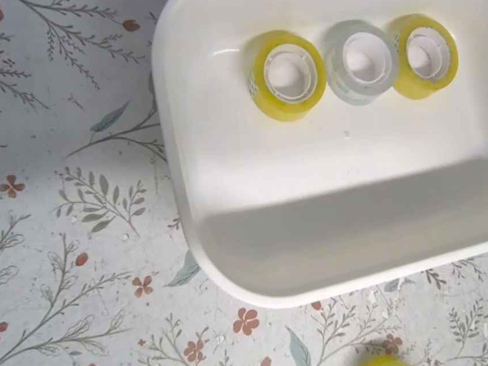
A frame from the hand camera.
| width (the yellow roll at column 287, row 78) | 5.0 cm |
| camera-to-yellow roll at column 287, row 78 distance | 26.1 cm |
